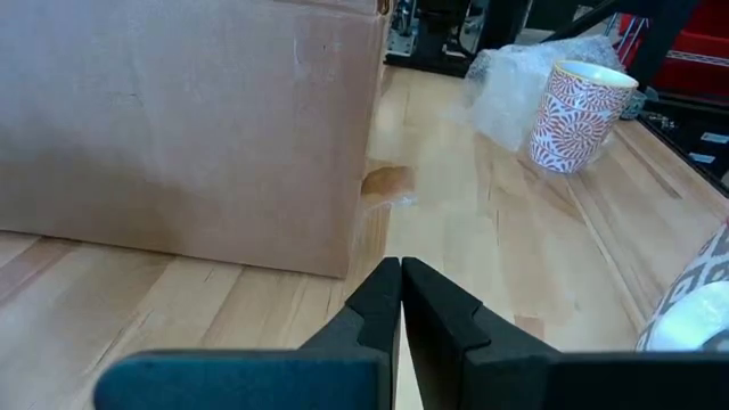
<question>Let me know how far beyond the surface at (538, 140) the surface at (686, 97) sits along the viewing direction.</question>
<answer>28.5 cm</answer>
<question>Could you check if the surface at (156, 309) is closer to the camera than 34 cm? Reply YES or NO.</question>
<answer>YES</answer>
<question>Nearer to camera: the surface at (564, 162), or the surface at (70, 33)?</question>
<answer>the surface at (70, 33)</answer>
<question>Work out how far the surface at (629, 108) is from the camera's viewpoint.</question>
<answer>61.0 cm</answer>
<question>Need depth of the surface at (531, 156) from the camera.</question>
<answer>43.5 cm</answer>
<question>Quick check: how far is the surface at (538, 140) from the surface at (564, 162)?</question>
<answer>3.8 cm</answer>
